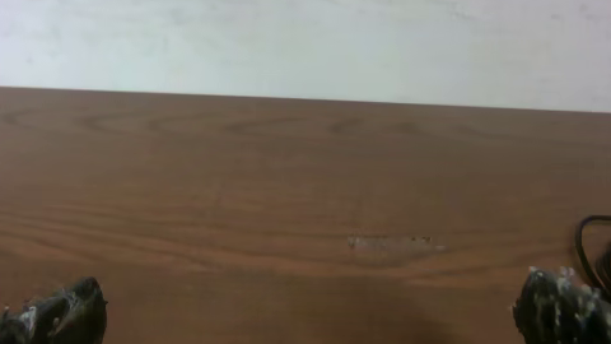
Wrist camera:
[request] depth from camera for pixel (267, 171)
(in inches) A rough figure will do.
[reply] The camera is 17 inches from pixel (267, 171).
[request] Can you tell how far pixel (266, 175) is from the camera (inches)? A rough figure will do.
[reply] About 17 inches.
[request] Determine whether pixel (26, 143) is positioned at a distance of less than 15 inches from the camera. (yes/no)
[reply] no
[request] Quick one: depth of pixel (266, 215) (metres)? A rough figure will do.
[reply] It's roughly 0.38 metres from the lens.
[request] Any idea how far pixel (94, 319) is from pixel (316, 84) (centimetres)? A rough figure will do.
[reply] Roughly 53 centimetres.
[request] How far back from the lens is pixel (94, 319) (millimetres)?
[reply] The camera is 91 millimetres from pixel (94, 319).
